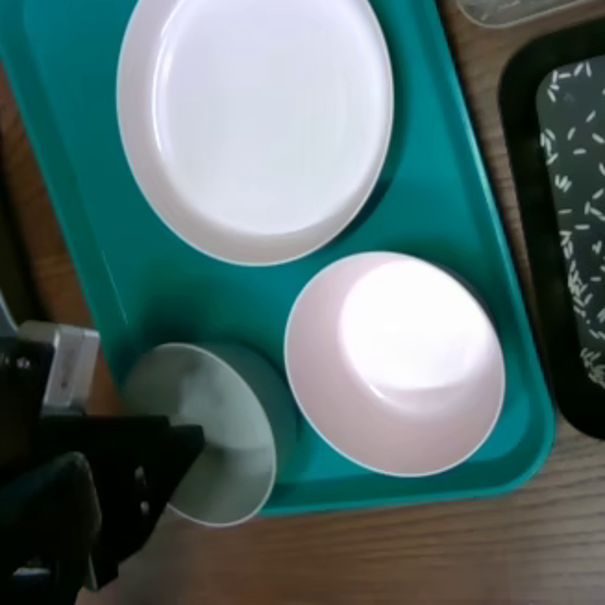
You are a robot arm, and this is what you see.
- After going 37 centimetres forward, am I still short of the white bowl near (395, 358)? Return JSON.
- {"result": false}
